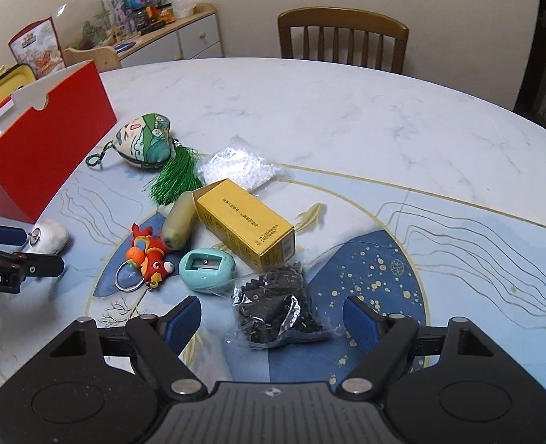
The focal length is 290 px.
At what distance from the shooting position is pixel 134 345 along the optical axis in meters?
0.07

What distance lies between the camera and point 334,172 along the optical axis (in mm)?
259

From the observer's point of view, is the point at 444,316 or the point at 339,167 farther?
the point at 339,167

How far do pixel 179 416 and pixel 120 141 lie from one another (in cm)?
29.1

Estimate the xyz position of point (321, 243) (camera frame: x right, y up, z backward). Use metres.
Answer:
(0.035, -0.016, -0.210)

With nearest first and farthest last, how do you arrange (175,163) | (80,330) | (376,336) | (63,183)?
1. (80,330)
2. (376,336)
3. (175,163)
4. (63,183)

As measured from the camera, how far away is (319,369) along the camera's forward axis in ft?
0.50

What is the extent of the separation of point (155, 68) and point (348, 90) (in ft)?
1.34

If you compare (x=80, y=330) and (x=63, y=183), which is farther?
(x=63, y=183)

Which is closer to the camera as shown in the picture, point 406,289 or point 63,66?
point 406,289

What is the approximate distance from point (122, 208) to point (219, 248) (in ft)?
0.38

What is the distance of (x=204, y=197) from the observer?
8.05 inches

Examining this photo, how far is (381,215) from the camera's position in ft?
0.73

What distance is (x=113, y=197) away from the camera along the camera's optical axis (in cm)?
26.4

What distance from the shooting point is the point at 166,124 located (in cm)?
29.4

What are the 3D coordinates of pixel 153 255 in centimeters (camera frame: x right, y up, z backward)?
(-8.7, -2.4, -19.8)

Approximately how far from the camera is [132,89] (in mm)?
459

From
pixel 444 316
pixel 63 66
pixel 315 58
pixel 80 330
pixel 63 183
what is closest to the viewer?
pixel 80 330

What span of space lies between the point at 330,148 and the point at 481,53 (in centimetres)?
102.4

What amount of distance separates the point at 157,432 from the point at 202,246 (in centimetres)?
18.0

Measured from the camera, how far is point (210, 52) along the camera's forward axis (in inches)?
39.52

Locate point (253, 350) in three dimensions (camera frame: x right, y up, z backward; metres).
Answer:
(-0.012, -0.077, -0.162)

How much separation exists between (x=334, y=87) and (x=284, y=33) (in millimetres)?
666
